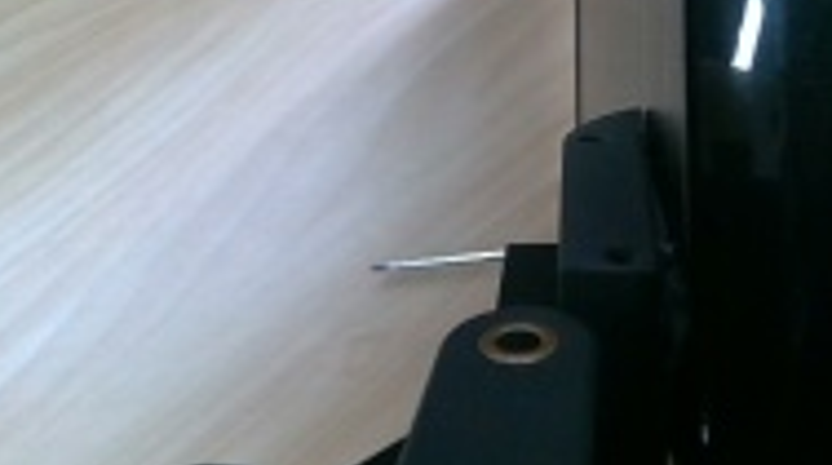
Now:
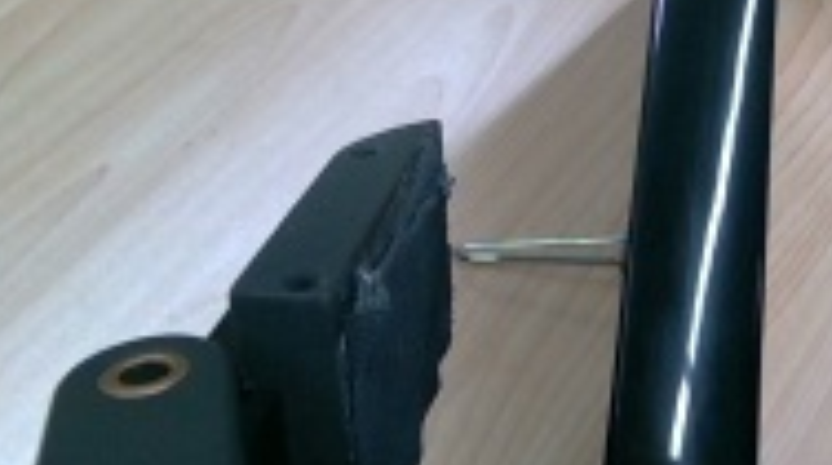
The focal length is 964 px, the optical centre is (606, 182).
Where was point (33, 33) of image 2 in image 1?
[515, 36]
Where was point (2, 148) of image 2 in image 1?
[487, 149]
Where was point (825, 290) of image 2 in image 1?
out of view
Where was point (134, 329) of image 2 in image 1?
hidden
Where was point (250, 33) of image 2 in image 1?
hidden
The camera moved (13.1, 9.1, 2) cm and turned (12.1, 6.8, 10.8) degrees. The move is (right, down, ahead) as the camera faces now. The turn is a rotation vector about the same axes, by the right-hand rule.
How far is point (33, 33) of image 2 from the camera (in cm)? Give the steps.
Match in image 1: (515, 36)
Lens distortion: small
Without the rotation = (515, 36) rotated by (-12.1, -6.8, -10.8) degrees = (392, 270)
Shift in x = 392 - 33 = 359 px
Pixels from centre = 392 - 606 = -214 px
Depth = (focal length * move right - pixels from centre * move ahead) / shift = (964 * 13.1 - (-214) * 2) / 359 = (12628.4 - (-428)) / 359 = 13056.4 / 359 = 36.4 cm
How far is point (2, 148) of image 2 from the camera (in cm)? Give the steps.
Match in image 1: (487, 149)
Lens distortion: small
Without the rotation = (487, 149) rotated by (-12.1, -6.8, -10.8) degrees = (381, 390)
Shift in x = 381 - 2 = 379 px
Pixels from centre = 381 - 606 = -225 px
Depth = (focal length * move right - pixels from centre * move ahead) / shift = (964 * 13.1 - (-225) * 2) / 379 = (12628.4 - (-450)) / 379 = 13078.4 / 379 = 34.5 cm
